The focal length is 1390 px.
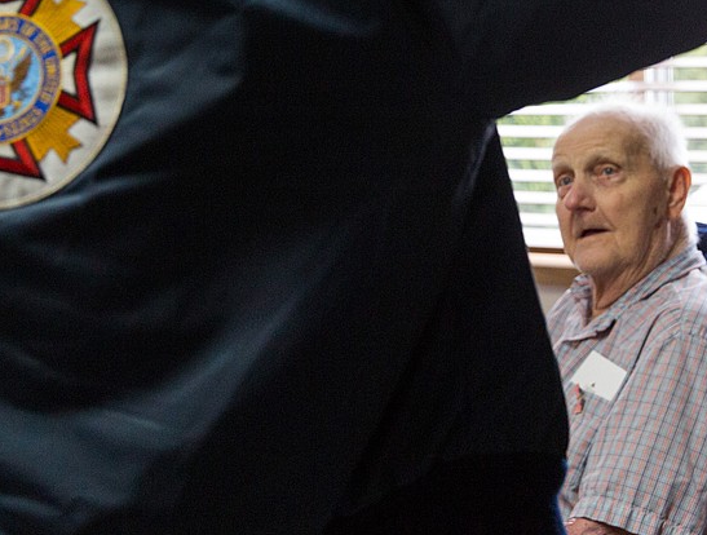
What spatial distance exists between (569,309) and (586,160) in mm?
324

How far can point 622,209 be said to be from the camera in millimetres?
2853

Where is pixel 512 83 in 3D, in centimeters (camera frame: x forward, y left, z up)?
(82, -9, 11)

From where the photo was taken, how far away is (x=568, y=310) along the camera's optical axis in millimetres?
3023

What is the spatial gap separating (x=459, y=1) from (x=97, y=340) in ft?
0.95

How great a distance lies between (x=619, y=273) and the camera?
2868 millimetres

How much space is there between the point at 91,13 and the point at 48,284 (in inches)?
6.4

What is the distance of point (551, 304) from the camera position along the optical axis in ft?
13.0

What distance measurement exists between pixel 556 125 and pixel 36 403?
3.39 meters

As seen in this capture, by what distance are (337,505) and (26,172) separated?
0.28 metres

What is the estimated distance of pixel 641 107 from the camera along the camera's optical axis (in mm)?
2995

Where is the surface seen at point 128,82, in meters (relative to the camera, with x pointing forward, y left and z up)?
(0.80, 0.13, 0.11)

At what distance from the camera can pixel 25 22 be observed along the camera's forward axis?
2.65 ft

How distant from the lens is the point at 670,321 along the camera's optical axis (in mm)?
2641

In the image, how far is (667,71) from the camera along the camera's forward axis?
12.8 ft

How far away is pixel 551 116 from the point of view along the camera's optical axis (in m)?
4.07

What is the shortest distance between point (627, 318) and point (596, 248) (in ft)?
0.56

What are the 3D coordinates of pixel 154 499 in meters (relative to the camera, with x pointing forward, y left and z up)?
(0.81, 0.12, -0.14)
